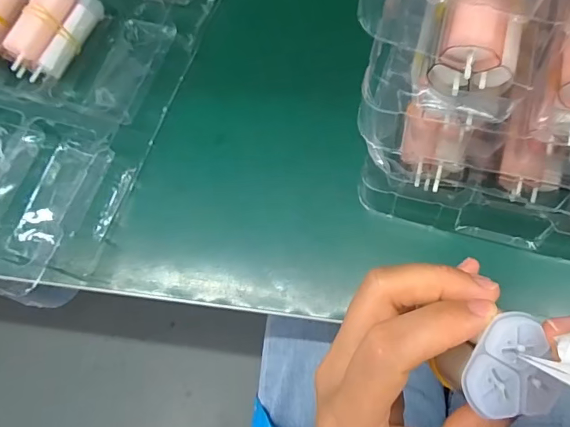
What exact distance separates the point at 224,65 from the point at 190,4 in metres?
0.056

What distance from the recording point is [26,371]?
0.890 meters

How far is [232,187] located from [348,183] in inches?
2.84

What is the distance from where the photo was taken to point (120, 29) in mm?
326

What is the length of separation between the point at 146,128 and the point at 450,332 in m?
0.234

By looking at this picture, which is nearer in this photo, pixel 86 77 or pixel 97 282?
pixel 97 282

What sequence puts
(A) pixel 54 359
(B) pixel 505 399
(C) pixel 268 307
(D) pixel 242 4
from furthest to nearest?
(A) pixel 54 359
(D) pixel 242 4
(C) pixel 268 307
(B) pixel 505 399

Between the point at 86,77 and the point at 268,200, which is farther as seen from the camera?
the point at 86,77

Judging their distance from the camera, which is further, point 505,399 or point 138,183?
point 138,183

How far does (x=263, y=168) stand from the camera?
28.1cm

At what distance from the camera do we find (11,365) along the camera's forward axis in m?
0.893

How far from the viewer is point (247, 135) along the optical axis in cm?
29.0

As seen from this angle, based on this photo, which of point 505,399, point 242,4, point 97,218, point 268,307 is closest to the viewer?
point 505,399

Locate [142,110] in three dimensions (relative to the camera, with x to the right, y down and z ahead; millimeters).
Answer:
(-91, -68, 305)

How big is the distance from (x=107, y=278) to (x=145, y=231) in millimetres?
33

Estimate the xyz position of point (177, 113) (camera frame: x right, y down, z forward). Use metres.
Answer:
(-0.068, -0.065, 0.302)

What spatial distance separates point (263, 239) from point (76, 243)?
107 mm

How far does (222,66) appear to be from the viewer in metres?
0.305

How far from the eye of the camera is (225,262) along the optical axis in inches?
10.56

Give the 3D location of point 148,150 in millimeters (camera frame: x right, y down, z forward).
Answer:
(-84, -40, 296)

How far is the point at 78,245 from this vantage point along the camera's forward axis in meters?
0.278

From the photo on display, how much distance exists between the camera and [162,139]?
0.976 feet

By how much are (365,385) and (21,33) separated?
300 mm
